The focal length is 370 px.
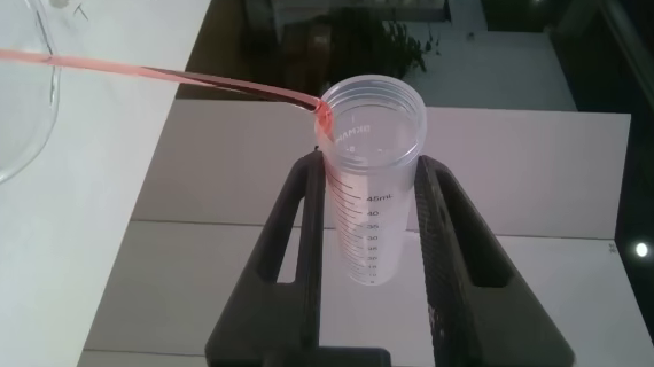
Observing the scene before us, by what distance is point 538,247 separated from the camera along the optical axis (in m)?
1.198

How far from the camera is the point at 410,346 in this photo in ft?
3.361

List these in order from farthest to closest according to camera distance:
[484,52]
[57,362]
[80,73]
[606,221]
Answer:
[484,52], [606,221], [80,73], [57,362]

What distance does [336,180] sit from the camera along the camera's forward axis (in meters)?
0.125

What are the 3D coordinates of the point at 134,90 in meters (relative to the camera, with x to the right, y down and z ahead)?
(-0.184, -0.090, 0.360)

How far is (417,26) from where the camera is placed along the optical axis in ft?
12.622

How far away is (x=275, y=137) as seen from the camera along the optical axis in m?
1.207

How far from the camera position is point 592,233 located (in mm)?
1209

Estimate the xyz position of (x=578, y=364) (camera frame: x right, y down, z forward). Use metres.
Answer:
(0.711, 0.510, 1.017)

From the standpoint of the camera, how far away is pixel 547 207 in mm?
1196

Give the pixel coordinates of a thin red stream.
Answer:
(149,72)

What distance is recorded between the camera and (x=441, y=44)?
3.767 meters

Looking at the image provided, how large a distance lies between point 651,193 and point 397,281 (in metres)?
2.750

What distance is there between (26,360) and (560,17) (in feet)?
15.688

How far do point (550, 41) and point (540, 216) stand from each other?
3.450m

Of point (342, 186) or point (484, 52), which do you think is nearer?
point (342, 186)

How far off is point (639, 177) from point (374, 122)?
363.0 cm

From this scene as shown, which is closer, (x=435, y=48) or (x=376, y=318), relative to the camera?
(x=376, y=318)
